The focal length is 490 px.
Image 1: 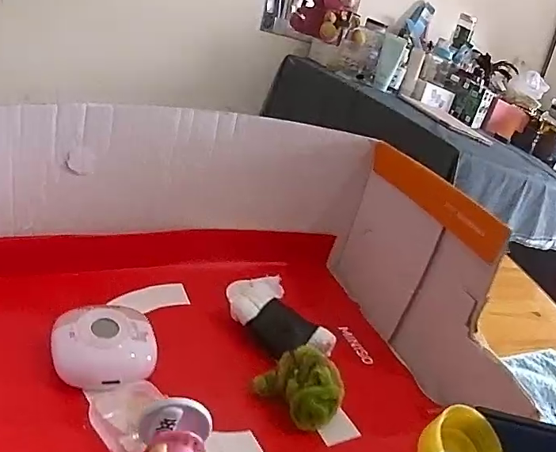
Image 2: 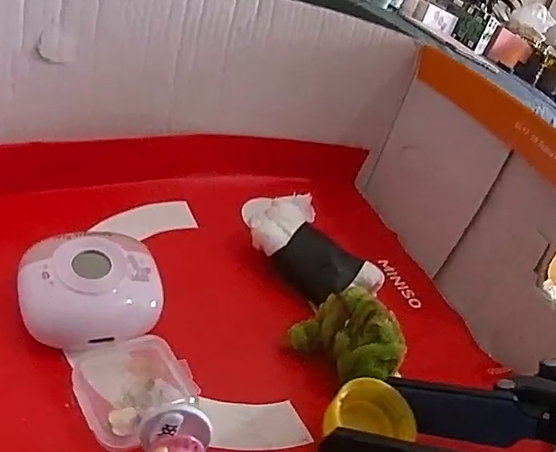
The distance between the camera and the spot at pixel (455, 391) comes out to 5.8 inches.
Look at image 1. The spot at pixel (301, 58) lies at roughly 52.3 inches from the camera.
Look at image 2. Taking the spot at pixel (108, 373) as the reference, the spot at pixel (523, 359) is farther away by 2.8 inches.
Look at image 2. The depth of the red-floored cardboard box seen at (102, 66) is 7.9 inches.
